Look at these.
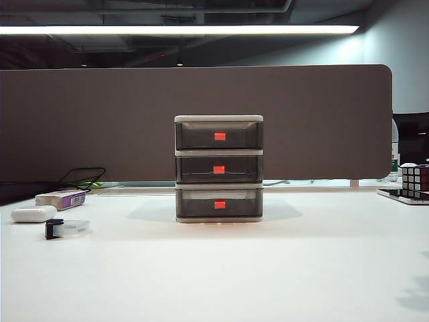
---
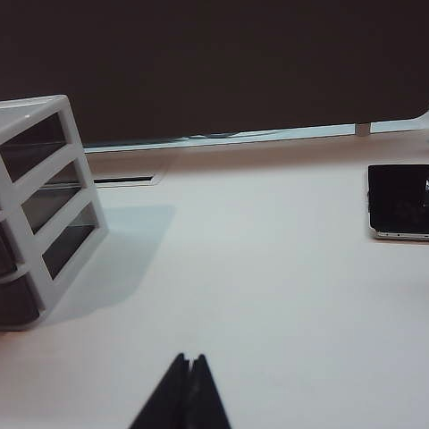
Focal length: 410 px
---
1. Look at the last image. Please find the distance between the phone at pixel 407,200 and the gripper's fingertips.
408 millimetres.
